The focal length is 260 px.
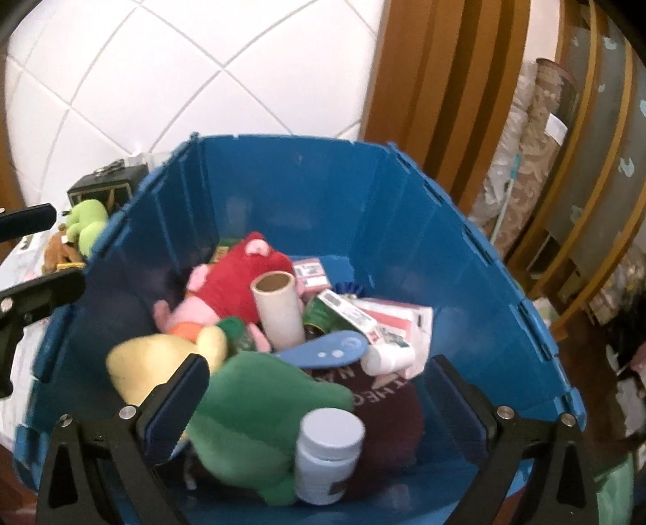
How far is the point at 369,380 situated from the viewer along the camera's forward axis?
22.6cm

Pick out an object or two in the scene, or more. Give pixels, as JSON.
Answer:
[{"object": "blue crate", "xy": [364, 211]}]

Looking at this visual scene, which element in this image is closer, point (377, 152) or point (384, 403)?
point (384, 403)

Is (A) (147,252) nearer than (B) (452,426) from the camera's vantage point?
No

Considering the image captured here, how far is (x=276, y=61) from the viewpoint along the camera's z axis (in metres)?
0.582

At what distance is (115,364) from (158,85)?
0.815 meters

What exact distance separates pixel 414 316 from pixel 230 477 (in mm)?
247

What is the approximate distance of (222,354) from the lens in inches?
7.19

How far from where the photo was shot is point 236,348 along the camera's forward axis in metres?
0.227

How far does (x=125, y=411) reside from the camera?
56 mm

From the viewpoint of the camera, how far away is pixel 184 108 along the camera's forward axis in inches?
24.19

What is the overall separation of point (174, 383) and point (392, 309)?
256mm

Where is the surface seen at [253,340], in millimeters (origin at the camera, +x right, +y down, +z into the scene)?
(-71, 79, 252)

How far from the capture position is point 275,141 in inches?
17.08

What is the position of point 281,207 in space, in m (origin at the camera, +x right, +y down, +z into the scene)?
(-0.082, -0.110, 0.511)

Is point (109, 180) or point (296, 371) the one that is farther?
point (109, 180)

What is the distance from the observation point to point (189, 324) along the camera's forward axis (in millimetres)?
219

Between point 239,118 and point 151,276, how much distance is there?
2.080 feet
